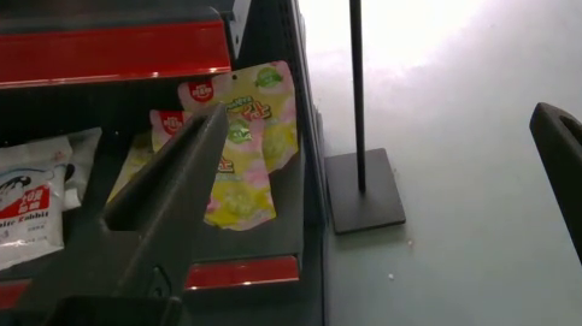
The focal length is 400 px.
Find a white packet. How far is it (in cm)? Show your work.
Position in the image: (23, 189)
Edges: (14, 265), (24, 144)
Apparent size = sqrt((24 - 14)**2 + (265 - 144)**2) = 121 px
True size ~ 21.2 cm
Distance from the camera = focal length * true size / apparent size = 400 * 21.2 / 121 = 70.1 cm
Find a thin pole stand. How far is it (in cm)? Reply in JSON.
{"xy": [365, 201], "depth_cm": 120.6}
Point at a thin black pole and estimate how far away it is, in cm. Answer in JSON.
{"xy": [360, 111], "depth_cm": 99.9}
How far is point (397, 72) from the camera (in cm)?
164.8
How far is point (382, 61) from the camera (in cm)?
168.3
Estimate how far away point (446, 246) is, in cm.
118.6
